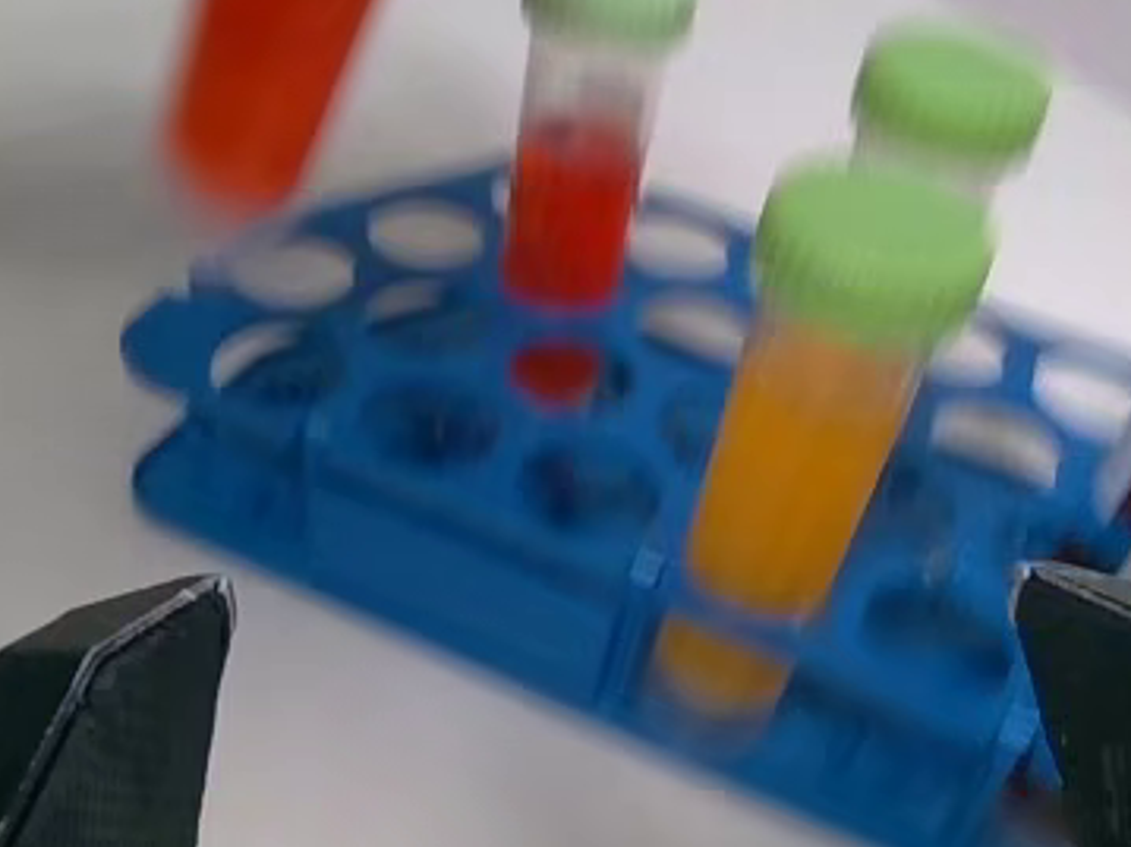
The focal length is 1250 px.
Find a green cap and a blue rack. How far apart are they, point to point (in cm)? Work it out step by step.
Green cap: at (871, 253), depth ≈ 17.9 cm
Blue rack: at (357, 445), depth ≈ 25.1 cm
Difference in the image plane ≈ 8.5 cm
Depth difference = 25.1 − 17.9 = 7.2 cm
Straight-line distance = √(difference in the image plane² + depth difference²) = √(8.5² + 7.2²) = 11.1 cm
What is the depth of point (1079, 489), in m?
0.265
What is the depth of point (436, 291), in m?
0.293
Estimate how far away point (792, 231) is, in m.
0.185
